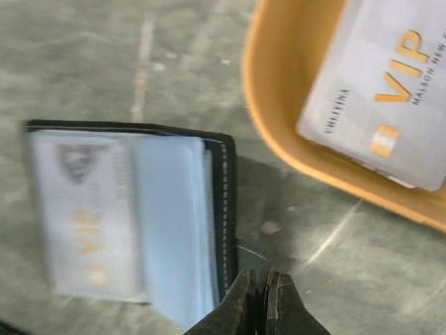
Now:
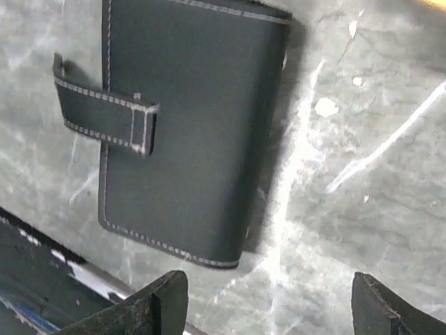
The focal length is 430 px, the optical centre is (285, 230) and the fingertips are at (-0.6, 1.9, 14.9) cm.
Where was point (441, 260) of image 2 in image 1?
[370, 333]
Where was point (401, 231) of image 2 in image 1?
[337, 315]
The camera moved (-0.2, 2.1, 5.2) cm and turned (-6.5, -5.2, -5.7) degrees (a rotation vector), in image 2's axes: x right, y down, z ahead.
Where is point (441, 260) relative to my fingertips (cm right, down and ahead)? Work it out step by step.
In image 1: (370, 333)
Lens distortion: small
Corrected for the turn = (370, 333) rotated by (6.5, 5.2, 5.7) degrees = (401, 294)
Disparity in x = 401 - 441 = -40 px
Pixels from centre = 401 - 285 = 116 px
Depth = (focal length * move right - pixels from centre * move ahead) / disparity = (430 * (-0.2) - 116 * 5.2) / (-40) = (-86 - 603.2) / (-40) = -689.2 / (-40) = 17.2 cm
Right of the camera = (x - centre x) * depth / focal length = (441 - 285) * 17.2 / 430 = 6.2 cm
Down from the camera = (y - centre y) * depth / focal length = (260 - 230) * 17.2 / 430 = 1.2 cm
Offset = (right, down, depth) - fingertips = (6.2, 1.2, 17.2) - (-0.6, 1.9, 14.9) = (6.8, -0.7, 2.3) cm
Is that point where the fingertips would close? no
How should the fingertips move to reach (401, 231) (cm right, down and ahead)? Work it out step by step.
In image 1: (337, 315)
Lens distortion: small
Corrected for the turn = (337, 315) rotated by (6.5, 5.2, 5.7) degrees = (370, 273)
Disparity in y = 273 - 231 = 42 px
Pixels from centre = 273 - 230 = 43 px
Depth = (focal length * move down - pixels from centre * move ahead) / disparity = (430 * 2.1 - 43 * 5.2) / 42 = (903 - 223.6) / 42 = 679.4 / 42 = 16.2 cm
Right of the camera = (x - centre x) * depth / focal length = (401 - 285) * 16.2 / 430 = 4.4 cm
Down from the camera = (y - centre y) * depth / focal length = (231 - 230) * 16.2 / 430 = 0.0 cm
Offset = (right, down, depth) - fingertips = (4.4, 0.0, 16.2) - (-0.6, 1.9, 14.9) = (5.0, -1.9, 1.3) cm
Is that point where the fingertips would close? no
